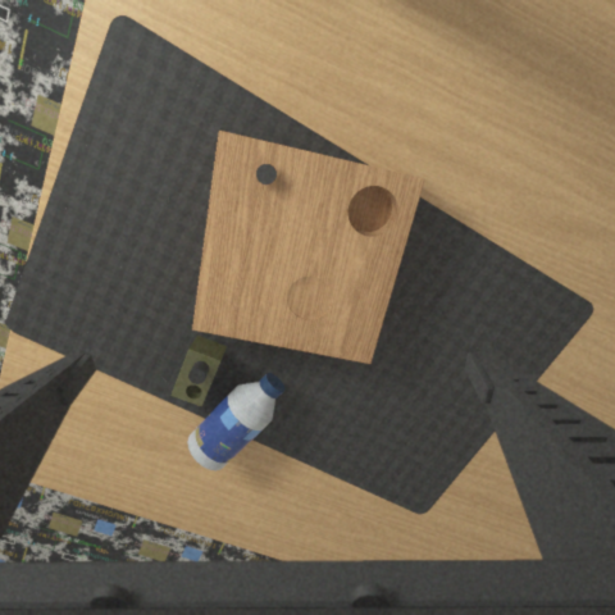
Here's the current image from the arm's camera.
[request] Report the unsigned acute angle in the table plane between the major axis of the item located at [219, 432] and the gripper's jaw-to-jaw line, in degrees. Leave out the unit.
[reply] 47
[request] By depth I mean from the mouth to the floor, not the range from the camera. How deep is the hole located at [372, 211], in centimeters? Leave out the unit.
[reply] 3
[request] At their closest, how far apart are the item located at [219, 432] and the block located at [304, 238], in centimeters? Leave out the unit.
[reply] 5
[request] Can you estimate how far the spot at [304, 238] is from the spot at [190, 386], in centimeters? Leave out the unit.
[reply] 24
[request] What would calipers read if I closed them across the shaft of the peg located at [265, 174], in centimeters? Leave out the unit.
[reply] 2
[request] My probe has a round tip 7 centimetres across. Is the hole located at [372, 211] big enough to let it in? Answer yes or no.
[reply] no
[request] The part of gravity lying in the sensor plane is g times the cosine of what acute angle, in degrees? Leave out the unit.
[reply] 70
